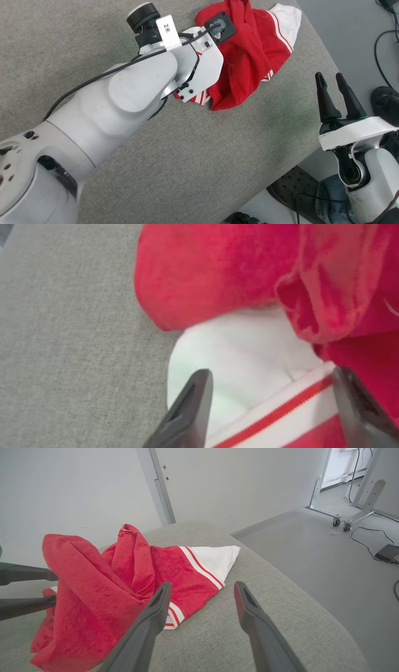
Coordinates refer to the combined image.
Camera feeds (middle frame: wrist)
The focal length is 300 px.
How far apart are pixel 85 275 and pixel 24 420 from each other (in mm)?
104

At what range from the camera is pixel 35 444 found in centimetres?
19.8

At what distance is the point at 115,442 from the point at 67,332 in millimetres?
91

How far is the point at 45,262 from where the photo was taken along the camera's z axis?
266 mm

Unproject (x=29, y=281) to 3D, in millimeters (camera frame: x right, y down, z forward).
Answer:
(-127, -42, 266)

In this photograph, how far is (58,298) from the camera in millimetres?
248

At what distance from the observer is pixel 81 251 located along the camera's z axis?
258 millimetres

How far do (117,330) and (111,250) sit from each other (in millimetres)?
71

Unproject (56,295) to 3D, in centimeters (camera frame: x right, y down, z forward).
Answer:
(-10.1, -3.0, 25.0)

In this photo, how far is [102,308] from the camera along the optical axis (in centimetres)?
22.5

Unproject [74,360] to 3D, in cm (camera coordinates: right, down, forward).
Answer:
(-7.6, 1.5, 21.4)

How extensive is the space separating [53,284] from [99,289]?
4.4cm

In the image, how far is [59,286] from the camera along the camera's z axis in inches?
9.93

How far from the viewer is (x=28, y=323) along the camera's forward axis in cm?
25.0

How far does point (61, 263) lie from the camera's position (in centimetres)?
26.1

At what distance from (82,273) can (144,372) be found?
0.105 meters

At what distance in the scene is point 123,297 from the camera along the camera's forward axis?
8.72 inches
